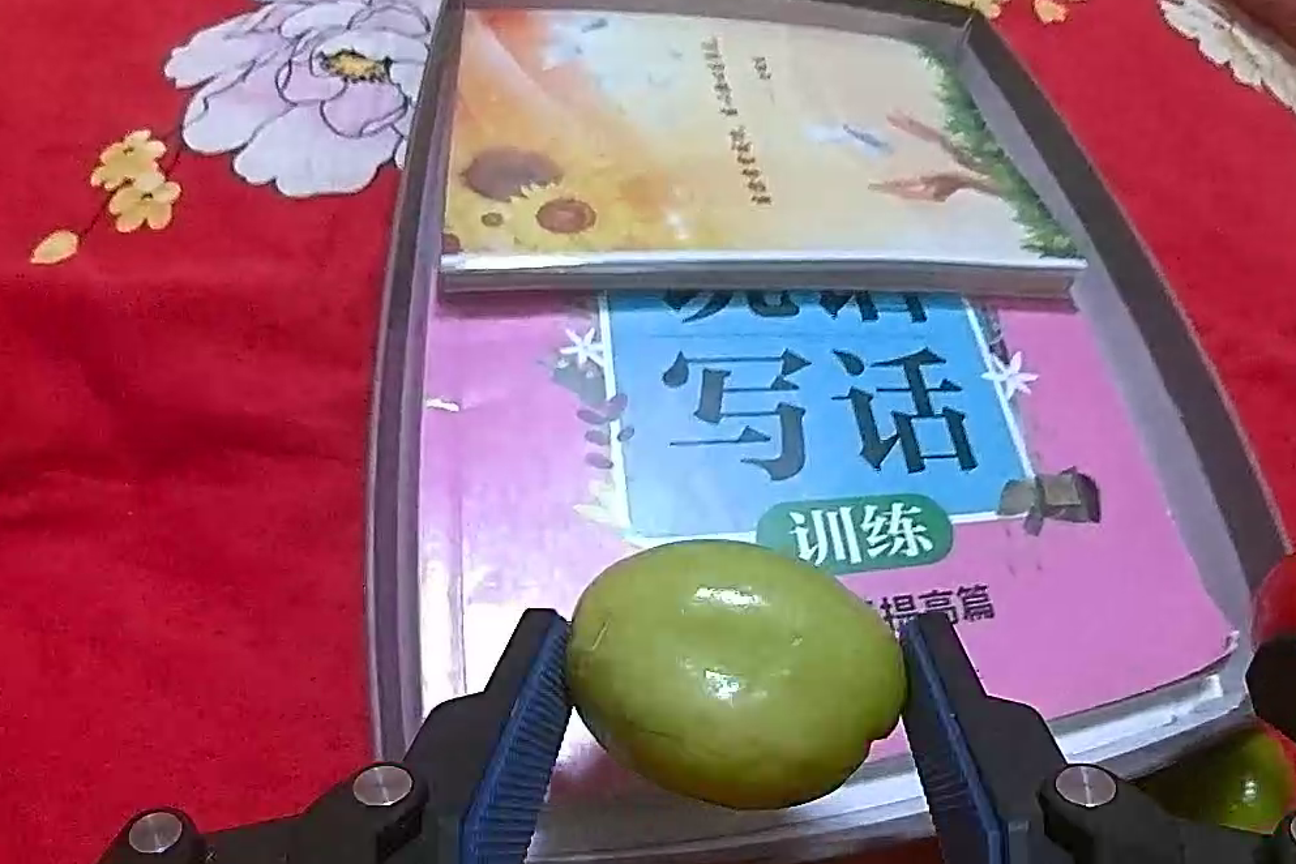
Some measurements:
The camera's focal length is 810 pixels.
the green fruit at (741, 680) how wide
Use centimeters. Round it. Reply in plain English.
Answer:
Probably around 5 cm.
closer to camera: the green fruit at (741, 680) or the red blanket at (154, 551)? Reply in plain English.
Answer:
The green fruit, it seems.
